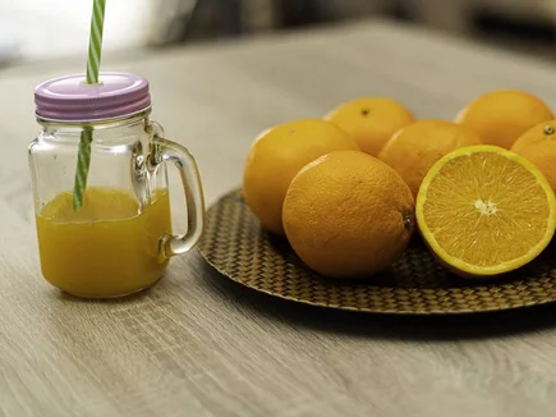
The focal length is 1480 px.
[request] Not the length, the width: how wide is the halved orange seen at [486, 211] in inches? Answer in JSON.
[reply] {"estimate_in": 3.1}
[request] How much length does the purple metal lid seen at [91, 97] have in inches? Answer in JSON.
[reply] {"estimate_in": 2.6}
[request] what's the real distance the purple metal lid seen at [91, 97] to the halved orange seen at [486, 211]
Give it in inches. Answer in JSON.
[reply] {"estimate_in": 9.5}
[request] Judging from the image, how far is the green striped straw seen at [92, 63] from the glass mason jar seen at [111, 191] in inches? Answer in JSON.
[reply] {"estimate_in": 3.3}
